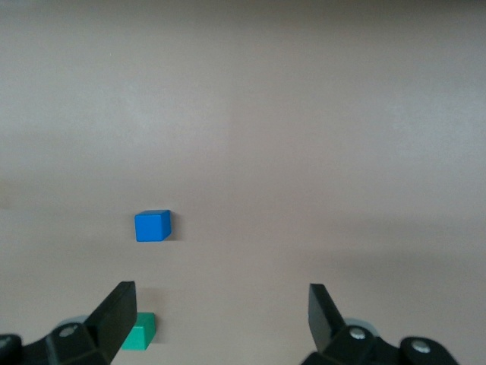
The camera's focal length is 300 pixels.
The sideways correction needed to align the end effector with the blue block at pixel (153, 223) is 14.7 cm left.
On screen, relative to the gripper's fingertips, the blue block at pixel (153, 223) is higher.
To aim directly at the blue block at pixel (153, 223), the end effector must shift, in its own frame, down.
